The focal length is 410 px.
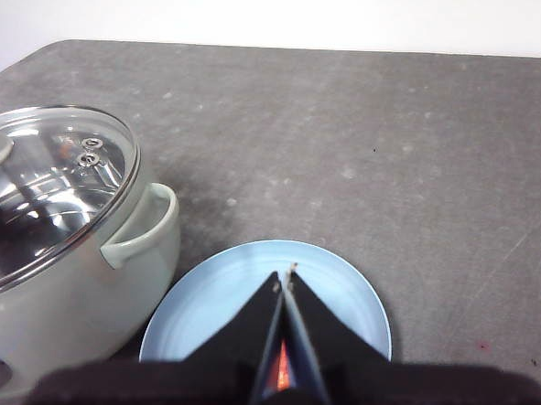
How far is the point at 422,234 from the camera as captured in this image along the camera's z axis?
16.35 inches

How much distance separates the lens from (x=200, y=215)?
0.481 m

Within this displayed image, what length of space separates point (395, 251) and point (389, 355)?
122 mm

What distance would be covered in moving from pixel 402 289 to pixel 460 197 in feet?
0.462

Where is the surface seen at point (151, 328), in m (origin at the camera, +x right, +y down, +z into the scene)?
(-0.100, 0.107, 0.353)

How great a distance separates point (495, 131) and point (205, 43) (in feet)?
1.932

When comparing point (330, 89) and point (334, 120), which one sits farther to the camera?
point (330, 89)

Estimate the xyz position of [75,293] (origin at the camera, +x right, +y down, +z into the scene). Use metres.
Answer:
(-0.135, 0.063, 0.292)

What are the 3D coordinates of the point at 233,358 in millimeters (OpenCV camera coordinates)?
(-7, 30, 79)

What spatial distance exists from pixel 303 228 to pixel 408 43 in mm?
449

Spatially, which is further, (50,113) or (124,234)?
(50,113)

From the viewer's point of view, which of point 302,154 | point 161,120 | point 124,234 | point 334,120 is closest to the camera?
point 124,234

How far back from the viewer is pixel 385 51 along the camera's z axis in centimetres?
72.3

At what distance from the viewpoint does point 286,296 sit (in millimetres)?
109

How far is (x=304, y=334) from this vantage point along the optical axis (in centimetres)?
9.0

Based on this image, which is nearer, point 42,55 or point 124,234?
point 124,234

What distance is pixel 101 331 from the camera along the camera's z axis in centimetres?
32.1

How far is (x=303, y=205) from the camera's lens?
47.0cm

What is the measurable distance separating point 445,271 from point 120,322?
0.287 meters

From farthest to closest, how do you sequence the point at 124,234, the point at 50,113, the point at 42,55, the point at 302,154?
the point at 42,55 → the point at 302,154 → the point at 50,113 → the point at 124,234

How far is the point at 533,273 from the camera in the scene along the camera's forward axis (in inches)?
14.35

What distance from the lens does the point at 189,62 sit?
79.7cm

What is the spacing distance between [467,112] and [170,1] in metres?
0.603
